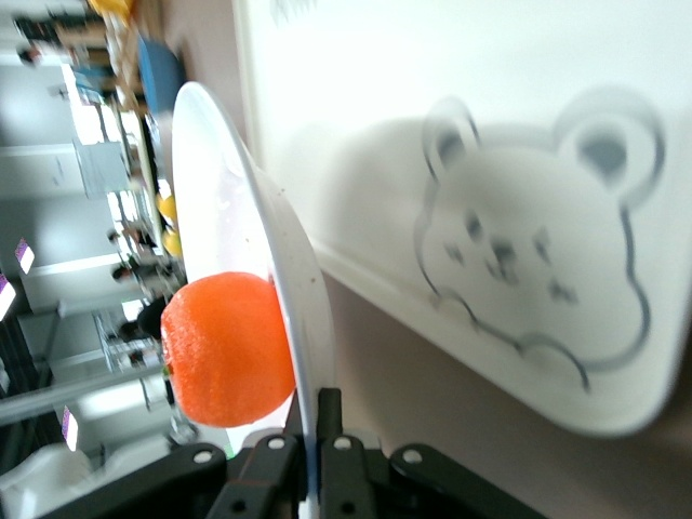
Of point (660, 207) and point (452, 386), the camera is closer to point (660, 207).
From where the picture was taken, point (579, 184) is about 0.14 metres away.
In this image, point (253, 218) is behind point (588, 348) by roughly 0.09 metres.
